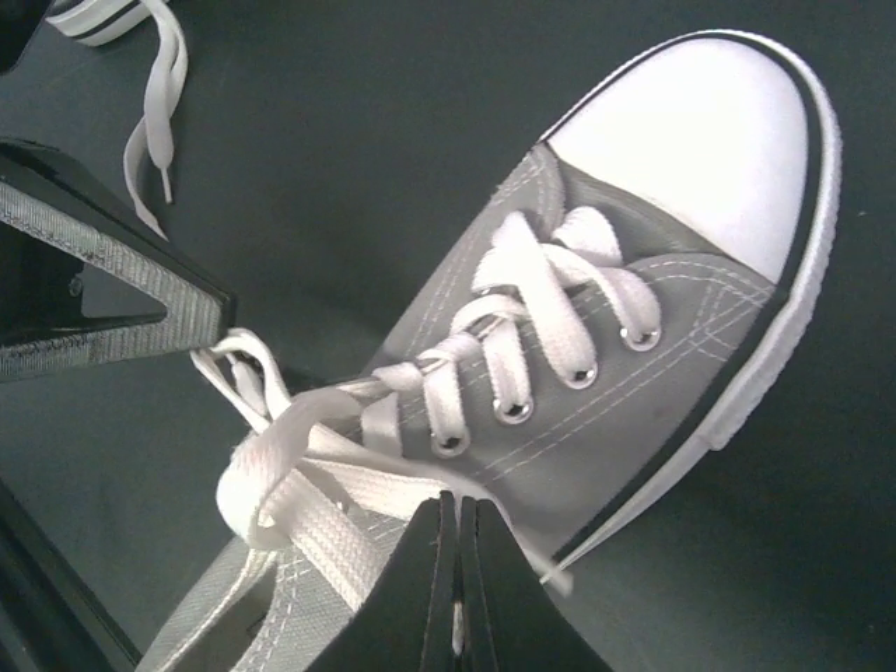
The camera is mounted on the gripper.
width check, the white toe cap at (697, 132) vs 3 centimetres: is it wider yes
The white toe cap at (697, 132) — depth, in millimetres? 129 millimetres
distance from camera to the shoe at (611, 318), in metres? 0.122 metres
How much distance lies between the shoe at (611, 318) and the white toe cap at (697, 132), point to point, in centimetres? 5.0 centimetres
